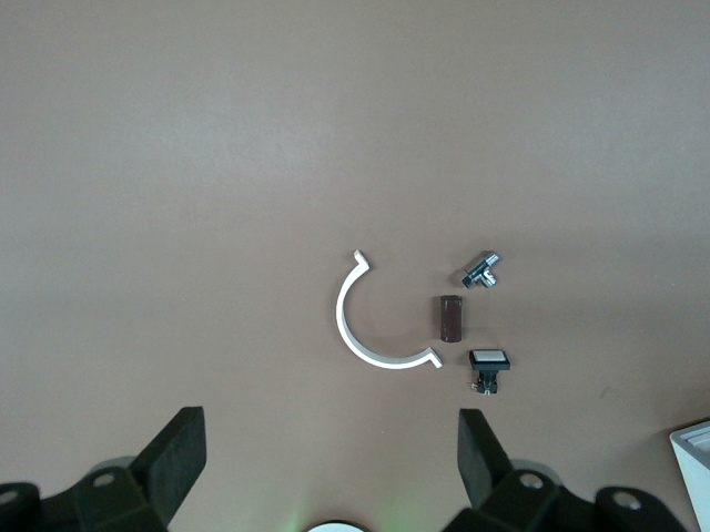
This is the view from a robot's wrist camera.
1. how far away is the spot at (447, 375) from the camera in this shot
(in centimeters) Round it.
63 centimeters.
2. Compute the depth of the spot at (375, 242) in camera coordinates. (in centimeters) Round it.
60 centimeters.
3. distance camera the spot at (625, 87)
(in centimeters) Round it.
54 centimeters.
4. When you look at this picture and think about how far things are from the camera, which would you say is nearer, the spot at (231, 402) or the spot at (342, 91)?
The spot at (342, 91).
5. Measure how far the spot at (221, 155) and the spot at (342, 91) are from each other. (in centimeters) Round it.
19 centimeters.
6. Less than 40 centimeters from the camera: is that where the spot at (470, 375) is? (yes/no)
No.
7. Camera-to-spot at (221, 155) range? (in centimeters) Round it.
59 centimeters.
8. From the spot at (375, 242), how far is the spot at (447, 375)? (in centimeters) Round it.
22 centimeters.
